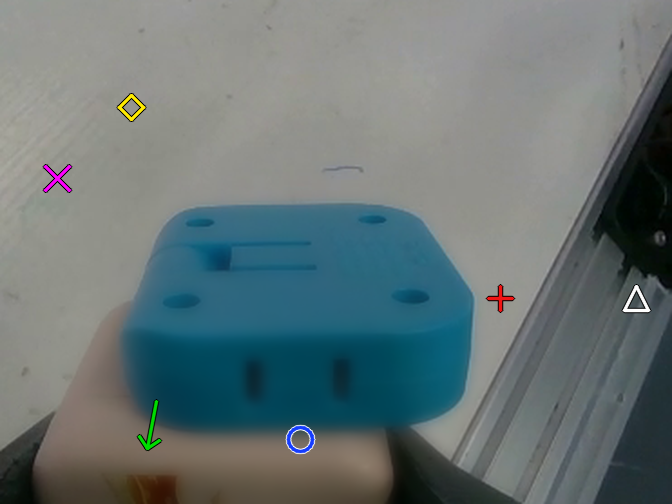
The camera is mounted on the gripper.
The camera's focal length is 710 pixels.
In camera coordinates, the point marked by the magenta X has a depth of 0.280 meters.
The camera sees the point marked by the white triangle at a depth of 0.452 meters.
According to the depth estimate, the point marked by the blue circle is 0.105 meters from the camera.
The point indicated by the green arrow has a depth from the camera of 0.101 meters.
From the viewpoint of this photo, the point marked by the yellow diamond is 0.304 meters away.
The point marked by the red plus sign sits 0.396 meters from the camera.
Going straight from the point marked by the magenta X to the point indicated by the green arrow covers 0.207 meters.
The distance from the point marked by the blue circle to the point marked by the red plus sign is 0.306 meters.
